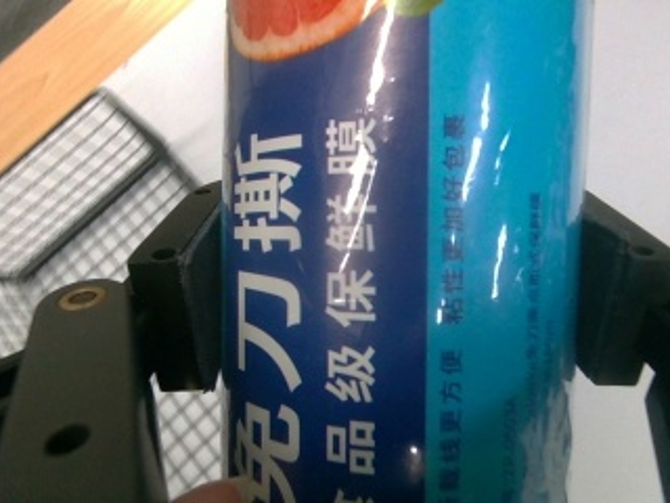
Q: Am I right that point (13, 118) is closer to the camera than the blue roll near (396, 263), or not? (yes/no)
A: No
